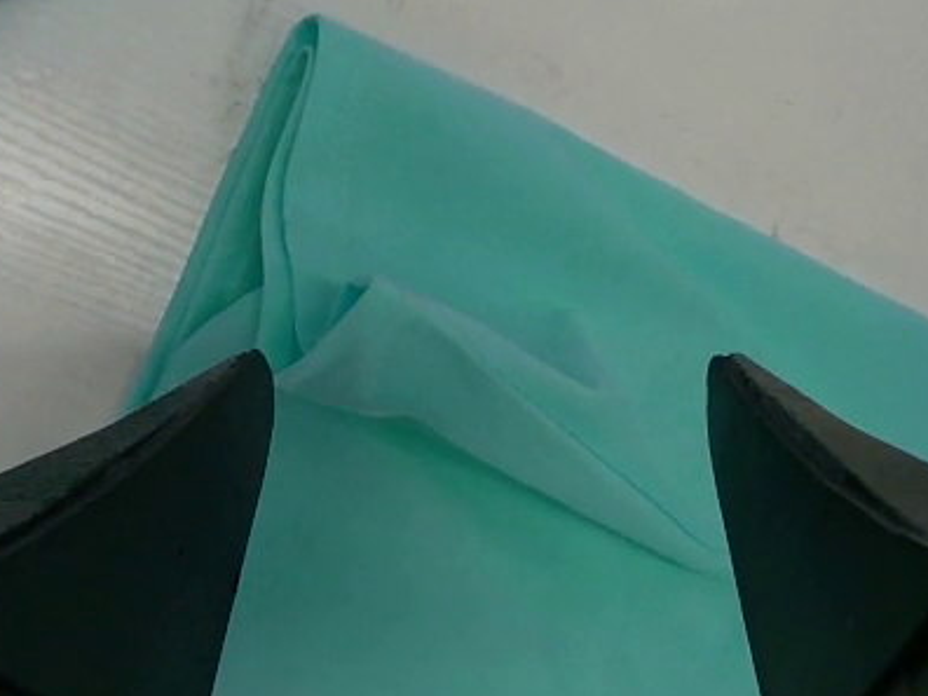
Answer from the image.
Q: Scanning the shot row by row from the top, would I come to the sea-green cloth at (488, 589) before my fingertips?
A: no
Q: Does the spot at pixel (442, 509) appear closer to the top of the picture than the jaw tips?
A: no
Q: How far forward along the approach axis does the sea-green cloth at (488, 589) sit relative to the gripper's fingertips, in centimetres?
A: 2.0
